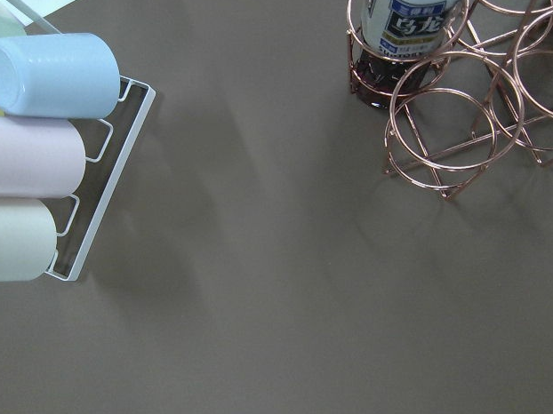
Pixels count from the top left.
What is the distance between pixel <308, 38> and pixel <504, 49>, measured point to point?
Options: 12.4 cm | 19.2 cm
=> 19.2 cm
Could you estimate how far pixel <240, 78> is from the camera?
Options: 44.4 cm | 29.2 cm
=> 44.4 cm
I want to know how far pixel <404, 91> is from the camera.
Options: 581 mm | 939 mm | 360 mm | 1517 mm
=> 360 mm
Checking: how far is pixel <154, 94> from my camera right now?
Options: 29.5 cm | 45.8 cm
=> 45.8 cm
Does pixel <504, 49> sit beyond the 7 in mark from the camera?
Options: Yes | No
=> Yes
